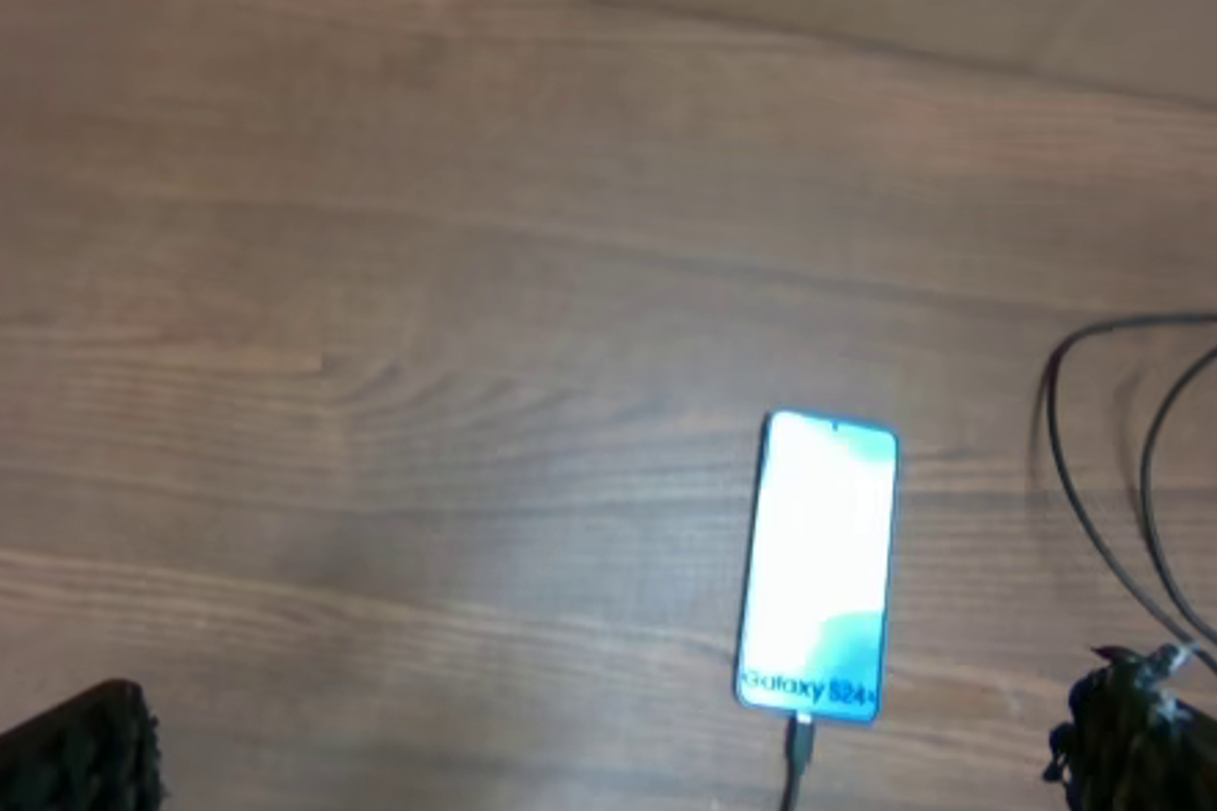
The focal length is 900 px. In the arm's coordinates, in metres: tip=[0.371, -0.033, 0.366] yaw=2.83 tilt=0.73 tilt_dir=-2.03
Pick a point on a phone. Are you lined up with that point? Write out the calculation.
Phone: pixel (833, 457)
Where the gripper would land if lowered vertically: (486, 668)
Offset right in the image: about 0.186 m
Offset up in the image: about 0.112 m
Image right, in the arm's axes = (cos(yaw), sin(yaw)) = (cos(2.83), sin(2.83)) = (-0.952, 0.307)
Image up, in the arm's axes = (-sin(yaw), cos(yaw)) = (-0.307, -0.952)
Move = offset right * image right + offset up * image up = 0.186 * (-0.952, 0.307) + 0.112 * (-0.307, -0.952) = (-0.211, -0.050) m
New position = tip + move = (0.371, -0.033) + (-0.211, -0.050) = (0.160, -0.083) m
Distance to move = sqrt((-0.211)^2 + (-0.050)^2) = 0.217 m
Lined up (within 0.02 m)? 0.217 >= 0.02, so no
